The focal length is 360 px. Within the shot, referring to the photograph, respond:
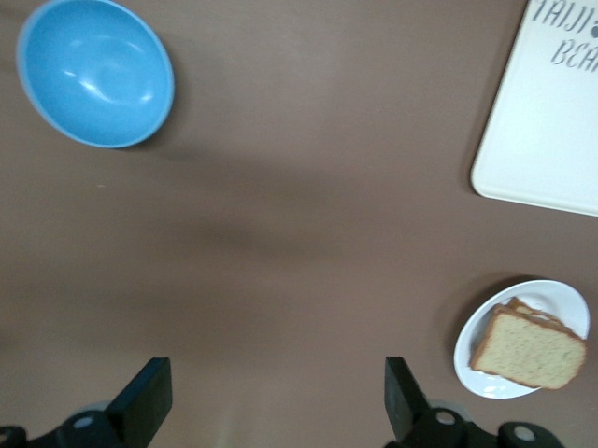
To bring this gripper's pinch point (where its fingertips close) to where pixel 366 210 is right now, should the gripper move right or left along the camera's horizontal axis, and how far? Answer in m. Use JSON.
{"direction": "right", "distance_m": 0.097}

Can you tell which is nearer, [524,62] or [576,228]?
[524,62]

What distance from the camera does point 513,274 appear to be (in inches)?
21.88

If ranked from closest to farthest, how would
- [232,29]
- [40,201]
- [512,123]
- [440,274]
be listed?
[232,29] < [40,201] < [512,123] < [440,274]

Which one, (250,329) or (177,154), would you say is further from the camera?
(250,329)

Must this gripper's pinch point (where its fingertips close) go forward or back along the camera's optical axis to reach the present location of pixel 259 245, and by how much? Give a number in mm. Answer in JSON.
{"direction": "forward", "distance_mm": 315}

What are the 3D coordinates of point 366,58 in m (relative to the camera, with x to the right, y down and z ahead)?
(0.075, -0.198, 0.419)

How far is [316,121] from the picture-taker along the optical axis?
0.435 metres

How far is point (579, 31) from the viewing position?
1.441 ft

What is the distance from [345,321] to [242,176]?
26.3cm

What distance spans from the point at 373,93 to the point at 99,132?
310mm

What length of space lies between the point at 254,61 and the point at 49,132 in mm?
242

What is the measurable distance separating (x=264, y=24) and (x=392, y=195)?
25.7 cm

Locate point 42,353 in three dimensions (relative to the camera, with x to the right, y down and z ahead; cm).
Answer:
(-35.4, 17.1, 49.0)

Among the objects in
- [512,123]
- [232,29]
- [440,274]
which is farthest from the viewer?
[440,274]

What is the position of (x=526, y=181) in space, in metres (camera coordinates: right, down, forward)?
(0.313, -0.065, 0.500)

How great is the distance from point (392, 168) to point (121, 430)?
422 millimetres

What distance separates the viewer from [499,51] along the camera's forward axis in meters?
0.437

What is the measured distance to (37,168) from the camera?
410 mm

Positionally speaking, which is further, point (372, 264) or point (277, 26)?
point (372, 264)

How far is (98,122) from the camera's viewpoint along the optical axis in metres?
0.383

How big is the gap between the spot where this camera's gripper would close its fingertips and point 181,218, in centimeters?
33.0

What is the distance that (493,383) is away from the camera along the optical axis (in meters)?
0.598

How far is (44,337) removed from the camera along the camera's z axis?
482mm

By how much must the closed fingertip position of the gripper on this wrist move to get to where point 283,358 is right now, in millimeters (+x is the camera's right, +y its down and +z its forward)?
(-18, 136, 384)

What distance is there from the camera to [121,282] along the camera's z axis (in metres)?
0.471

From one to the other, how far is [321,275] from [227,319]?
14.7cm
